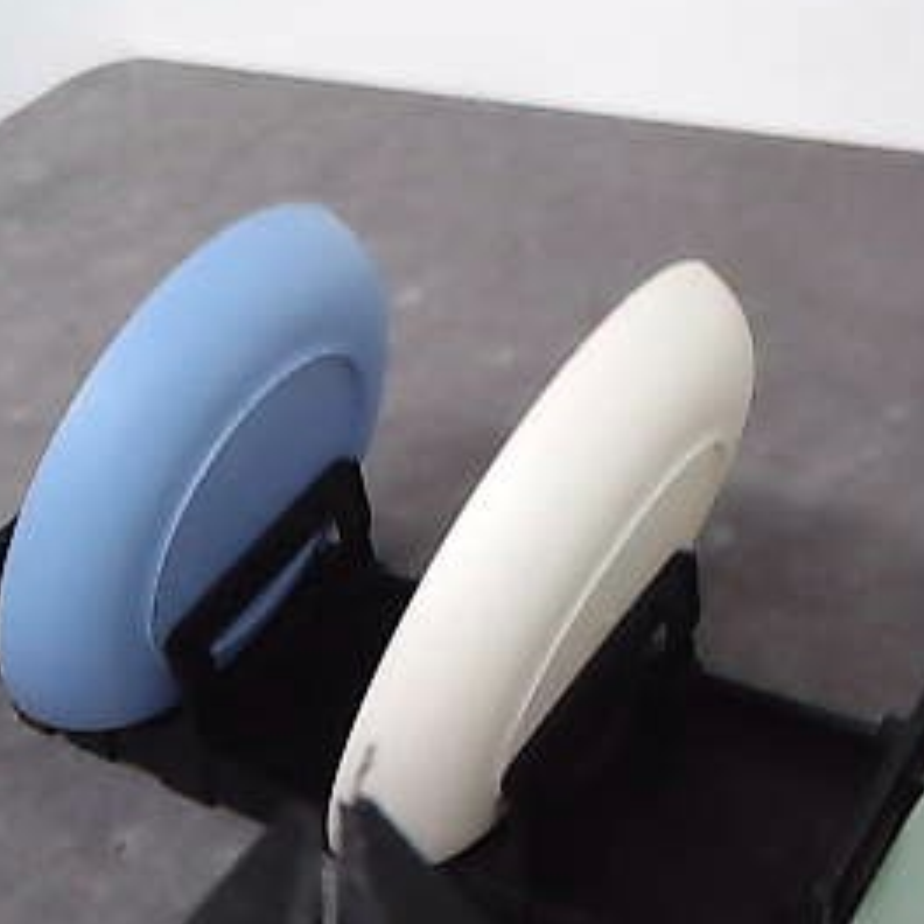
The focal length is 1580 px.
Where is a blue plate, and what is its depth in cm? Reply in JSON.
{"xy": [243, 376], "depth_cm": 48.5}
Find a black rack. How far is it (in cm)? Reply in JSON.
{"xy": [687, 848], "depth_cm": 49.4}
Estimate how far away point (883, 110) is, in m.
0.792
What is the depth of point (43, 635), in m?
0.485
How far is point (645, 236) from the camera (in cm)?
79.0
